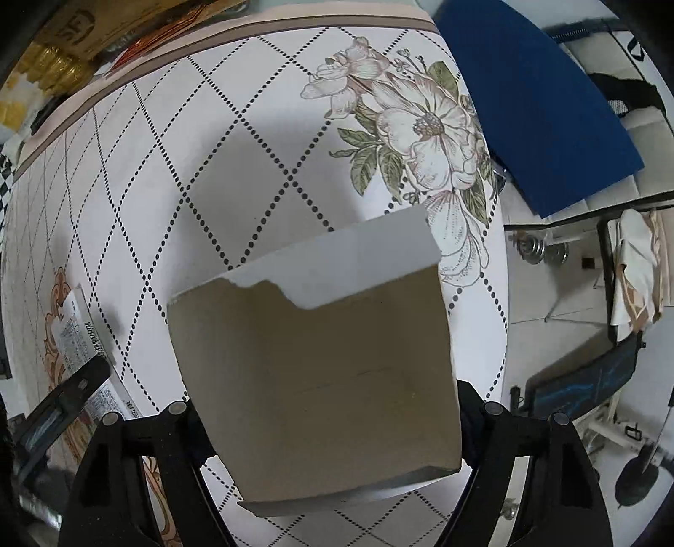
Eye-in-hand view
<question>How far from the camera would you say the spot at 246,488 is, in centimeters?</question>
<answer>around 6.4 centimeters</answer>
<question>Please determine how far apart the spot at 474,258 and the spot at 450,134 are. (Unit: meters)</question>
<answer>around 0.084 meters</answer>
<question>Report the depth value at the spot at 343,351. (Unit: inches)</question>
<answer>around 2.8 inches</answer>
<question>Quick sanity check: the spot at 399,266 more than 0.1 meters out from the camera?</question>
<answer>no</answer>
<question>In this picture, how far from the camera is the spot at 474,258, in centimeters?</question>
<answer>around 14.0 centimeters</answer>
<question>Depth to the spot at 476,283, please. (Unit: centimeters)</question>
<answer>around 14.0 centimeters</answer>
